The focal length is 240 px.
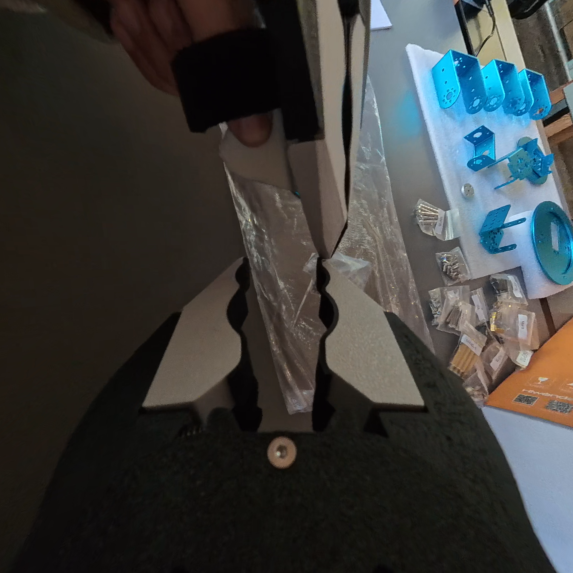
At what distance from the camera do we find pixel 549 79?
2393 mm

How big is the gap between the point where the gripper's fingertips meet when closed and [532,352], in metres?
0.35

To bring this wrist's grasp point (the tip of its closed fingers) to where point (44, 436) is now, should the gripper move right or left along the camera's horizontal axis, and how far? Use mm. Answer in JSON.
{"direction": "left", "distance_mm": 136}

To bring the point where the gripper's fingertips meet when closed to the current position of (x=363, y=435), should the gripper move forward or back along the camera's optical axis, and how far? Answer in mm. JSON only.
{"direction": "back", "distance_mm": 100}

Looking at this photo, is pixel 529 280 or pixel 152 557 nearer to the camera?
pixel 152 557

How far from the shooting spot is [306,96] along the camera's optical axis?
0.08 m

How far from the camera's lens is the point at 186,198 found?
184mm

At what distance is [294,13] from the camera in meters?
0.06

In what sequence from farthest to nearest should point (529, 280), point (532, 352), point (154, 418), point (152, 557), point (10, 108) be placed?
1. point (529, 280)
2. point (532, 352)
3. point (10, 108)
4. point (154, 418)
5. point (152, 557)

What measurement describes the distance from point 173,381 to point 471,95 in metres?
0.48

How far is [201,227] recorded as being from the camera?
0.18 meters

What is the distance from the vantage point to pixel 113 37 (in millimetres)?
115

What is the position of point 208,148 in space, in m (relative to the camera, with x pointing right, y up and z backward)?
(-0.064, 0.113, -0.196)

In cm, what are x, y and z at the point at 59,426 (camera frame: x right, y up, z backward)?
(-13.1, -8.1, -13.9)

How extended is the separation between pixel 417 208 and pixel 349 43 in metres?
0.22

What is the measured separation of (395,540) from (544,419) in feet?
0.95

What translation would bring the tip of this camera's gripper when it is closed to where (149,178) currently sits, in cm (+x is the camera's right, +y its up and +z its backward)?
(-10.0, 6.4, -2.4)

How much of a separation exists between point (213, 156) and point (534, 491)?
44.4 centimetres

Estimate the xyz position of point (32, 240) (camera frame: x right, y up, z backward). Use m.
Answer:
(-0.155, 0.028, -0.147)

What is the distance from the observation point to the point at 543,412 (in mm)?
223

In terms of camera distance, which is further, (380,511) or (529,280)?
(529,280)

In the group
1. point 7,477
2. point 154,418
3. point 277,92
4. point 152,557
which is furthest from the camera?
point 7,477

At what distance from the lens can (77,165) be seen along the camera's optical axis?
0.16 metres

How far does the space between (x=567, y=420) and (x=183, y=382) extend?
1.046 ft

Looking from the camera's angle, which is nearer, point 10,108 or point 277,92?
point 277,92

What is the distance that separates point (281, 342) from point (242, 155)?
0.14 meters

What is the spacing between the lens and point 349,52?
9.6 cm
